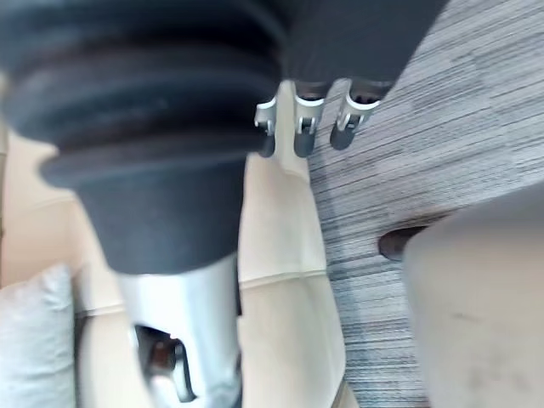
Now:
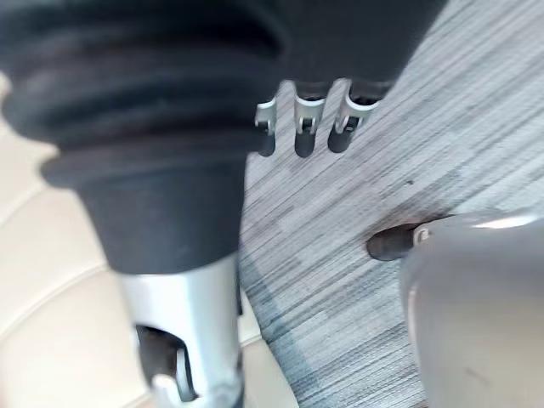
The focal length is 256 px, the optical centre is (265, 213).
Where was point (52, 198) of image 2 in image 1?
hidden
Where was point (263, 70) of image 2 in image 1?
on the gripper
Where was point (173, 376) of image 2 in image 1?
moved
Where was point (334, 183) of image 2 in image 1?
[470, 136]
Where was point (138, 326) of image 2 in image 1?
on the gripper
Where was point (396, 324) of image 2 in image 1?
hidden
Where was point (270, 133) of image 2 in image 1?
on the gripper
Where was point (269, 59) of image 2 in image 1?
on the gripper
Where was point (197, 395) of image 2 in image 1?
on the gripper
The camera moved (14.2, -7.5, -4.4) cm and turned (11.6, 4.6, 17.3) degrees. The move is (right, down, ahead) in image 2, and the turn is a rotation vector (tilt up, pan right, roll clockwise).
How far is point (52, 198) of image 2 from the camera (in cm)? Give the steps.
Same point in image 1: hidden, so can't triangulate
Depth: about 39.3 cm
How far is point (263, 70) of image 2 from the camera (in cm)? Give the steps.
Same point in image 1: it moves with the camera, so can't triangulate
Depth: about 5.9 cm
